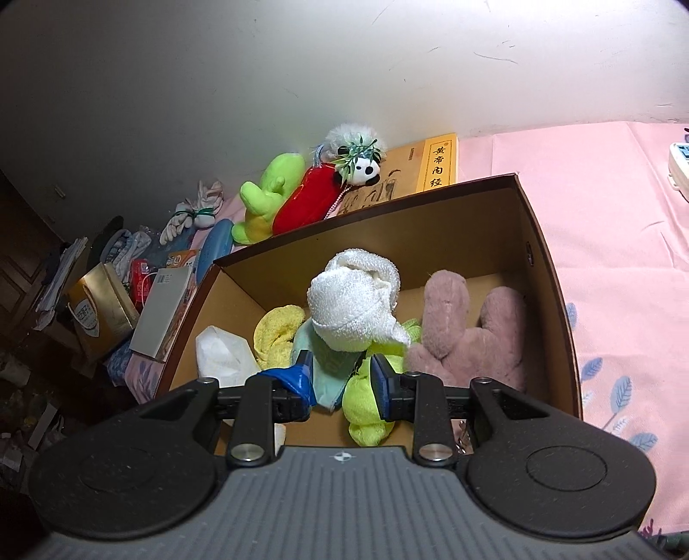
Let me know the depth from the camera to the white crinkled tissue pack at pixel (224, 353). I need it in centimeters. I'd say 28.3 cm.
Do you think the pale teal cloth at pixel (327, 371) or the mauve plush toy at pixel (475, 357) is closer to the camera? Closer: the mauve plush toy
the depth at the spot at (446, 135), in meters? Looks like 0.477 m.
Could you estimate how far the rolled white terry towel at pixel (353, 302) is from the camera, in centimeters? That's 25.2 cm.
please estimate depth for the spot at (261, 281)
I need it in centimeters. I'd estimate 36.7 cm.
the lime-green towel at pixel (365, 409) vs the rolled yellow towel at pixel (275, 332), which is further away The rolled yellow towel is the more distant one.
